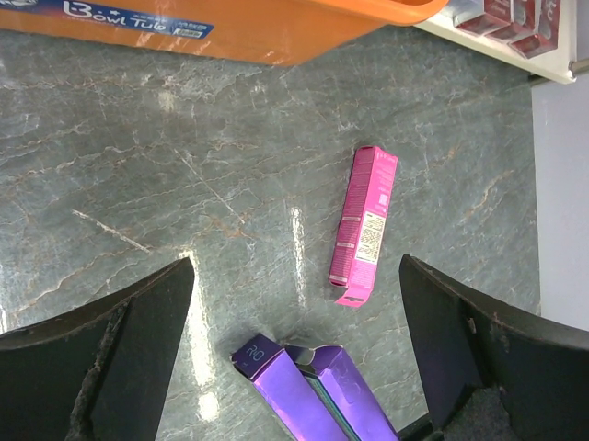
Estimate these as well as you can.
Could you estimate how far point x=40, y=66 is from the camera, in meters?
0.260
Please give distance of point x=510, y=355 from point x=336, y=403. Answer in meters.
0.323
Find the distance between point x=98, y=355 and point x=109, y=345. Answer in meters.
0.004
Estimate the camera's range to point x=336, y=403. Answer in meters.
0.355
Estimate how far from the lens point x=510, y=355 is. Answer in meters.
0.071
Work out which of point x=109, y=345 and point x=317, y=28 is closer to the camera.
point x=109, y=345
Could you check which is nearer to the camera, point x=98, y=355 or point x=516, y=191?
point x=98, y=355
